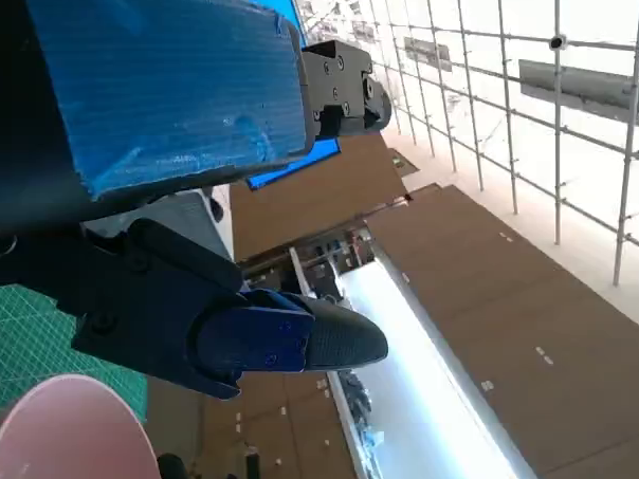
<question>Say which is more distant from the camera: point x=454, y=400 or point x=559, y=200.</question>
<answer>Point x=559, y=200</answer>
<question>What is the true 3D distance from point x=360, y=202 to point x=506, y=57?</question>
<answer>Approx. 191 centimetres</answer>
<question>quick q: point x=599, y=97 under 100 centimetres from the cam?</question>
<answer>Nope</answer>
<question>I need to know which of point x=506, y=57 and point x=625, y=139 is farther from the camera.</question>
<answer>Point x=506, y=57</answer>
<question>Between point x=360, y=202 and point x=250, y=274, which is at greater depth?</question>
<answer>Point x=360, y=202</answer>
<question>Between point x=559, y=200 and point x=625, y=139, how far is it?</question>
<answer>Approx. 83 centimetres</answer>
